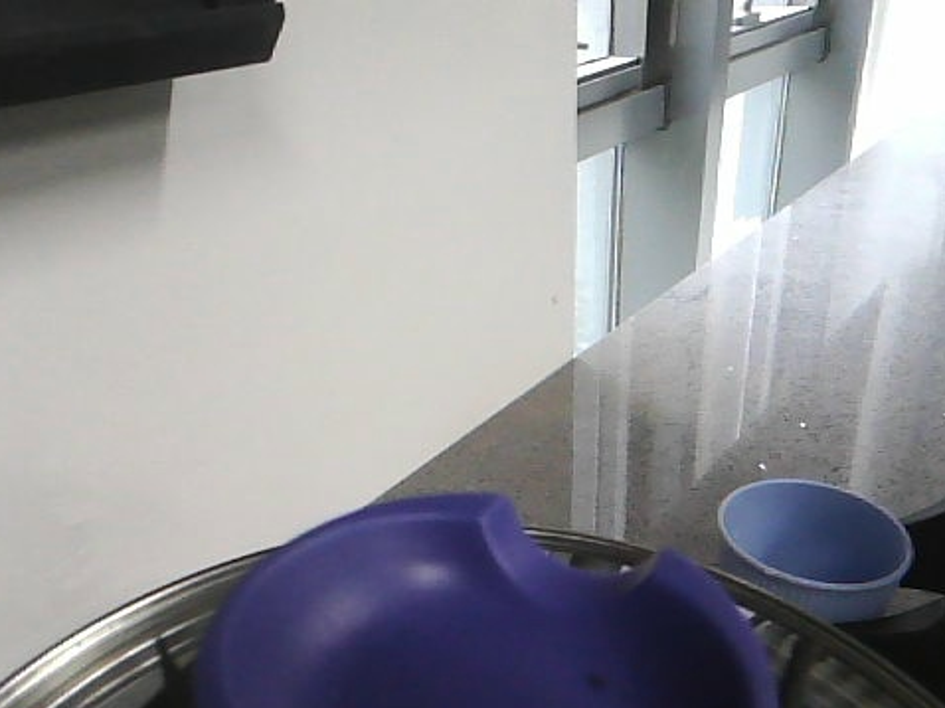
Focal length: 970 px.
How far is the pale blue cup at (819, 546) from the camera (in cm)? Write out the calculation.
Actual size ≈ 9.0 cm
Opposite edges: (723, 498), (898, 586)
Size in pixels = √((898 - 723)² + (586 - 498)²) = 196 px
Depth = focal length · actual size / size in pixels = 970 · 9.0 / 196 = 44.5 cm
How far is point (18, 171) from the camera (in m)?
0.414
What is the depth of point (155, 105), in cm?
46.1
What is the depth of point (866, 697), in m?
0.176
